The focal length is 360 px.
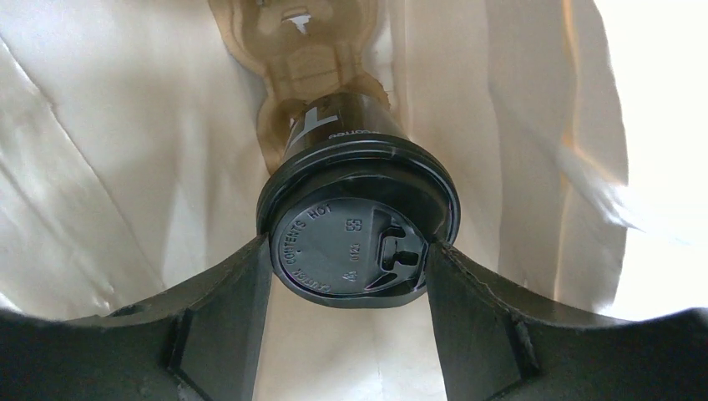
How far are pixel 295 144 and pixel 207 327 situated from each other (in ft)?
0.327

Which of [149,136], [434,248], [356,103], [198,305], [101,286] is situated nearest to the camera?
[198,305]

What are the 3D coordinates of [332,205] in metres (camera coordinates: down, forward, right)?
(0.001, 0.133, -0.007)

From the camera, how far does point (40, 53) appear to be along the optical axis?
0.222 meters

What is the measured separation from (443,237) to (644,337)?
0.106m

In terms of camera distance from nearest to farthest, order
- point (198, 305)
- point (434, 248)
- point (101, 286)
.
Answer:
1. point (198, 305)
2. point (434, 248)
3. point (101, 286)

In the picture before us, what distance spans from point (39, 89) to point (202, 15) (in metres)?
0.113

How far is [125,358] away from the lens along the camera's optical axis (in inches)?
2.05

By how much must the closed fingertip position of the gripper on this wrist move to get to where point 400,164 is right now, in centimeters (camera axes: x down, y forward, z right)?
(-3.1, -1.4, 2.0)

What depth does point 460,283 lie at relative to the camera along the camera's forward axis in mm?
99

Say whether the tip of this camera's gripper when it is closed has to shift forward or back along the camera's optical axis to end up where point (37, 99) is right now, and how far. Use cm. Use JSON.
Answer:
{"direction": "forward", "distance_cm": 7.9}

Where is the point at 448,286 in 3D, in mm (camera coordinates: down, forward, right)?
(26, 111, 30)

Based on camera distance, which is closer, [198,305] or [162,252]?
[198,305]

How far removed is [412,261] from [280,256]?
53 millimetres

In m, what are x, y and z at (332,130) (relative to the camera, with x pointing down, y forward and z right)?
(-0.030, 0.155, -0.008)

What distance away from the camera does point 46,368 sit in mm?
42

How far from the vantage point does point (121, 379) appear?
0.056 m

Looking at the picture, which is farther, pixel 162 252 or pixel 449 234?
pixel 162 252

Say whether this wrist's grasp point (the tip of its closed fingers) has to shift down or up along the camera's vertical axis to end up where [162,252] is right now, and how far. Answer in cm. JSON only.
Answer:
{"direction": "down", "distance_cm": 2.6}

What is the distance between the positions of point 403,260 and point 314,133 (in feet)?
0.219

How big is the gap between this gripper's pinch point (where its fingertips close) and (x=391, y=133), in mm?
51

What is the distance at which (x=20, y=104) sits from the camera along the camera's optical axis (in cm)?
22.4

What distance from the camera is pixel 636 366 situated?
0.140 feet

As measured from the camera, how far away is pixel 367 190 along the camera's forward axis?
0.132m

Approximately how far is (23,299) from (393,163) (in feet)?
0.967

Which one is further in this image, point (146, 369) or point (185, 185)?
point (185, 185)

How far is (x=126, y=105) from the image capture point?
0.251 meters
